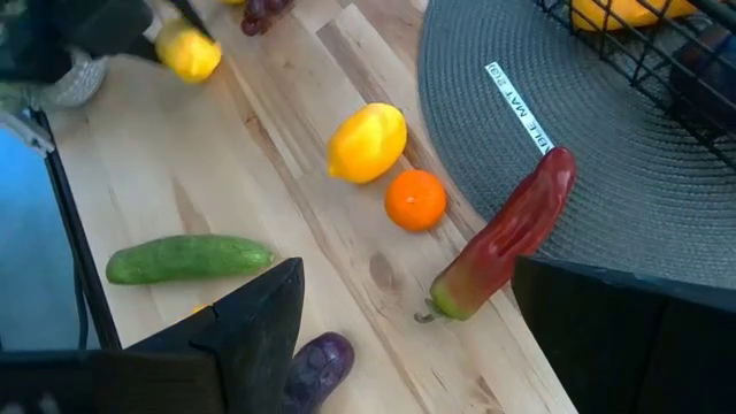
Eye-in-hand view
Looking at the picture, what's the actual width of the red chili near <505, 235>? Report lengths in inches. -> Something like 1.2 inches.
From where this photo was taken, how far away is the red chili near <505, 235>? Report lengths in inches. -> 9.3 inches from the camera.
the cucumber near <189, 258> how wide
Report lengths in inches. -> Approximately 1.5 inches.
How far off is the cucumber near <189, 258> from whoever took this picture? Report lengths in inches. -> The cucumber near <189, 258> sits about 11.8 inches away.
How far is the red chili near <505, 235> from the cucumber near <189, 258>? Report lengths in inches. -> Somewhere around 9.5 inches.
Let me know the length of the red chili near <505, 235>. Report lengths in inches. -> Roughly 4.9 inches at its longest.
